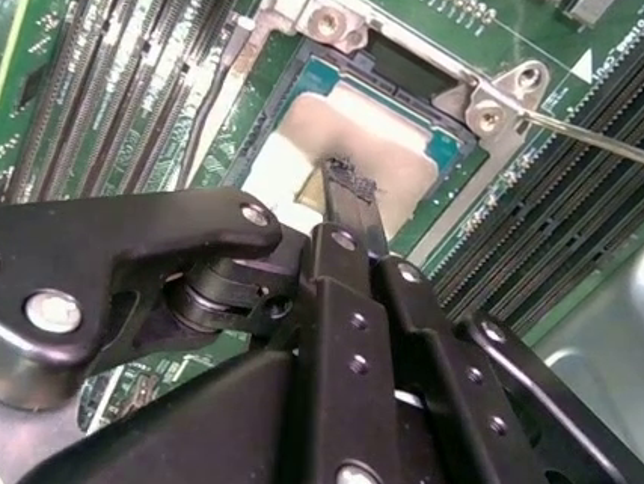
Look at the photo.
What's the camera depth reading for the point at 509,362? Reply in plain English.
Estimated at 11.7 cm.
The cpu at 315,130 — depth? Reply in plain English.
Close to 14.9 cm.
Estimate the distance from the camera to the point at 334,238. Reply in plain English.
Roughly 12.6 cm.
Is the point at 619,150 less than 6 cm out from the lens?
nope
